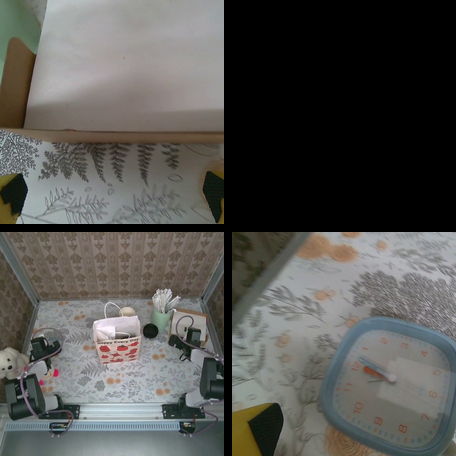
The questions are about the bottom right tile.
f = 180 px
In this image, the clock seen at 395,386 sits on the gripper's right.
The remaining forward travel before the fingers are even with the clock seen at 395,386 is 33 mm.
